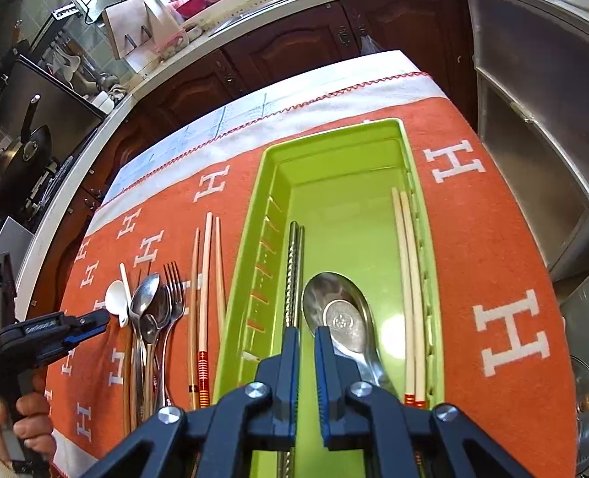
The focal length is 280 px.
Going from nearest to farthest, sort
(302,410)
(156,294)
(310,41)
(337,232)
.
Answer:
(302,410) → (337,232) → (156,294) → (310,41)

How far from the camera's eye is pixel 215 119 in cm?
46.3

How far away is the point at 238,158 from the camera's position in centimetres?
33.7

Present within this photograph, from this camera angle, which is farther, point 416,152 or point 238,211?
point 238,211

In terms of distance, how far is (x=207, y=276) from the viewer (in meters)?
0.25

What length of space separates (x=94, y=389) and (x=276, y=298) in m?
0.27

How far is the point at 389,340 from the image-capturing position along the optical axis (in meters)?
0.15

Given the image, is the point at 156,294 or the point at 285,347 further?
the point at 156,294

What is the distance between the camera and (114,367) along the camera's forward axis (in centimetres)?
24.1

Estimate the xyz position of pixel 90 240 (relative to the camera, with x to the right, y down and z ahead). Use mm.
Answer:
(-401, -6, 445)

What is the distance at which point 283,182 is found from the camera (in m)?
0.25

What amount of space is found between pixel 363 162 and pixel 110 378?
0.34 m

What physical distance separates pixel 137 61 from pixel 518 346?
1320mm

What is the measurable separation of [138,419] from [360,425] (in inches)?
9.27

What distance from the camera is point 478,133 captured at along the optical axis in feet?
2.65

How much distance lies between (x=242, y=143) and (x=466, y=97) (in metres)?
0.86

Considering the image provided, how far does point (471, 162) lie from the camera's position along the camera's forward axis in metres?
0.20

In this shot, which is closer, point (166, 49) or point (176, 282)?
point (176, 282)

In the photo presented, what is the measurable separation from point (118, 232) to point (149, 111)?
0.65m

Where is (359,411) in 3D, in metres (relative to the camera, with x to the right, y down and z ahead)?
(0.019, 0.049, 0.068)

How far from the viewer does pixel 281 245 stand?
8.82 inches

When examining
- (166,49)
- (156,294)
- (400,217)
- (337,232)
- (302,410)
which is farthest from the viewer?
(166,49)

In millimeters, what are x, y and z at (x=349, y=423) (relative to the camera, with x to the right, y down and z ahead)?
(15, 51, 64)
